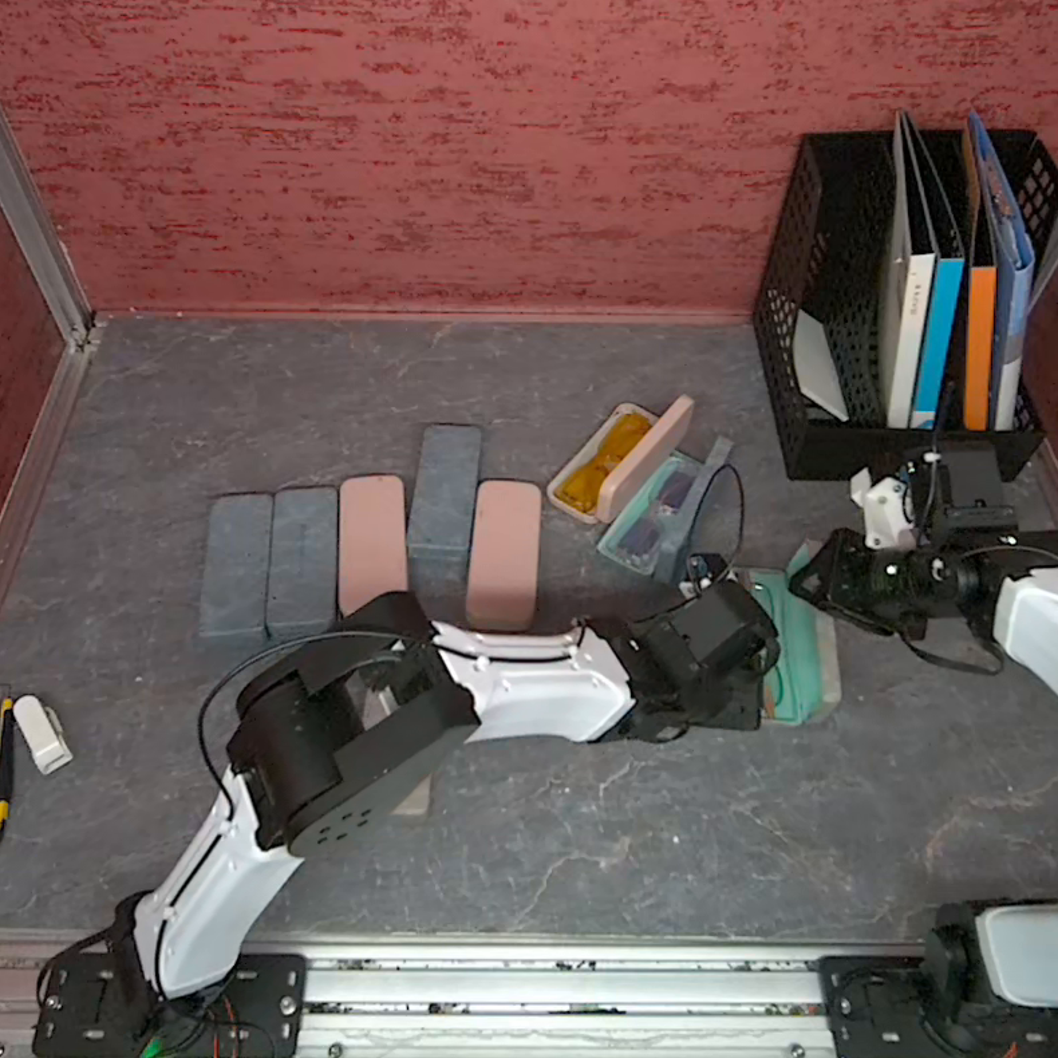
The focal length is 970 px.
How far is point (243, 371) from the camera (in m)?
1.180
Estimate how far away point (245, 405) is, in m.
1.142
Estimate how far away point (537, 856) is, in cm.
83.3
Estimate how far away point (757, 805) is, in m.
0.862
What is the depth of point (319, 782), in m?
0.509
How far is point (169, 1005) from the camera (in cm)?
62.8
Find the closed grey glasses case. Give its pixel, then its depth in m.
(240, 528), 0.999 m
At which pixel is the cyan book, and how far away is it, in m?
(939, 367), 0.962 m
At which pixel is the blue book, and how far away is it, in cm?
(1013, 284), 86.7 cm
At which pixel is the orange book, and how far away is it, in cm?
(979, 291), 89.4 cm
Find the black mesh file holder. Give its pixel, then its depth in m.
(818, 320), 1.219 m
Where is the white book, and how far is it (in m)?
(907, 293), 0.897 m
